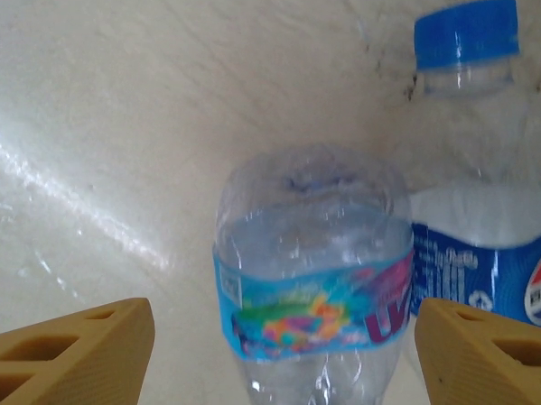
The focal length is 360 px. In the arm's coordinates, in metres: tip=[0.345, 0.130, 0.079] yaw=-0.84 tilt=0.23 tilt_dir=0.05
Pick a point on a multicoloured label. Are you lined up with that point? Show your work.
Multicoloured label: at (307, 315)
Where the gripper would land: (277, 282)
Gap right in the picture ≈ 0.009 m
Gap up in the picture ≈ -0.014 m
Picture right, in the arm's axes = (cos(yaw), sin(yaw)) = (cos(-0.84), sin(-0.84)) = (0.667, -0.745)
Picture up, in the arm's axes = (-sin(yaw), cos(yaw)) = (0.745, 0.667)
Move = gap right * picture right + gap up * picture up = 0.009 * (0.667, -0.745) + (-0.014) * (0.745, 0.667) = (-0.004, -0.016) m
Target = tip + move = (0.345, 0.130) + (-0.004, -0.016) = (0.341, 0.114) m
Length of the move = sqrt((-0.004)^2 + (-0.016)^2) = 0.016 m
Lined up (within 0.02 m)? 0.016 < 0.02, so yes
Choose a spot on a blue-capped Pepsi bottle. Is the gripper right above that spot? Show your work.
Blue-capped Pepsi bottle: at (488, 243)
Where the gripper would land: (277, 282)
Gap right in the picture ≈ 0.065 m
Gap up in the picture ≈ 0.011 m
Picture right, in the arm's axes = (cos(yaw), sin(yaw)) = (cos(-0.84), sin(-0.84)) = (0.667, -0.745)
Picture up, in the arm's axes = (-sin(yaw), cos(yaw)) = (0.745, 0.667)
Move = gap right * picture right + gap up * picture up = 0.065 * (0.667, -0.745) + 0.011 * (0.745, 0.667) = (0.052, -0.041) m
Target = tip + move = (0.345, 0.130) + (0.052, -0.041) = (0.397, 0.089) m
Length of the move = sqrt(0.052^2 + (-0.041)^2) = 0.066 m
Lined up (within 0.02 m)? 0.066 >= 0.02, so no
